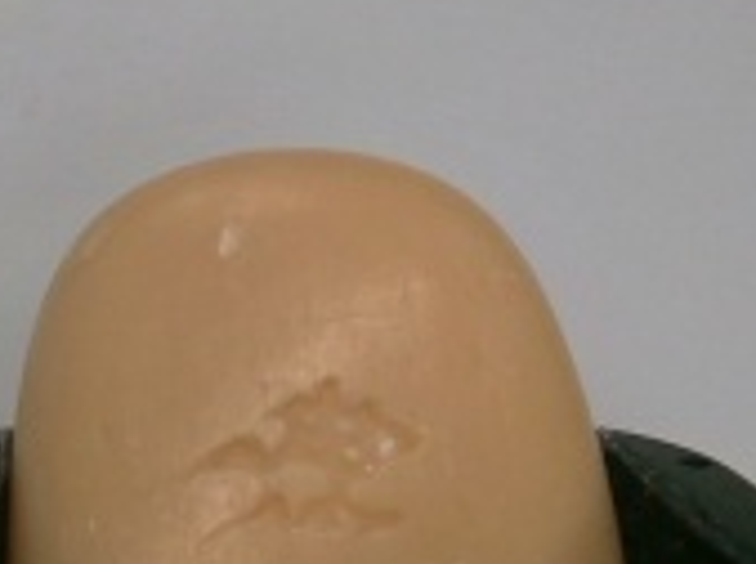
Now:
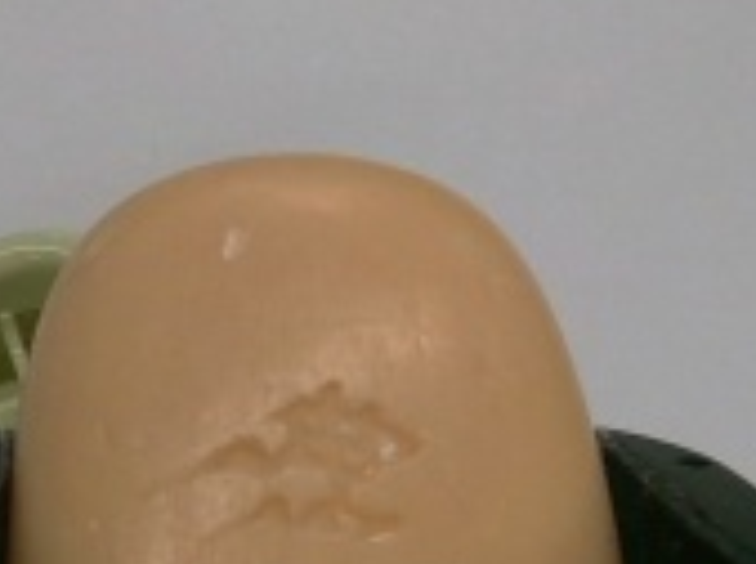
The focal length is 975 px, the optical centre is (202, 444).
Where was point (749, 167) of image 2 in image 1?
[311, 23]
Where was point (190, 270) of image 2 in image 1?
moved
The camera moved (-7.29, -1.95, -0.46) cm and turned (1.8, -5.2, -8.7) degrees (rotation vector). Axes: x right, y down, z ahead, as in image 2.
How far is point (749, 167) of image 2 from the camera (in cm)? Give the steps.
Match in image 1: (311, 23)
Lens distortion: small
Corrected for the turn = (311, 23) rotated by (-1.8, 5.2, 8.7) degrees = (460, 80)
Disparity in x = 460 - 749 = -289 px
Pixels from centre = 460 - 202 = 258 px
Depth = (focal length * move right - pixels from centre * move ahead) / disparity = (975 * (-7.29) - 258 * (-0.46)) / (-289) = (-7107.75 - (-118.68)) / (-289) = -6989.07 / (-289) = 24.2 cm
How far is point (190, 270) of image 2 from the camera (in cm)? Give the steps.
Match in image 1: it moved, so can't triangulate
Depth by eye ≈ 8.6 cm
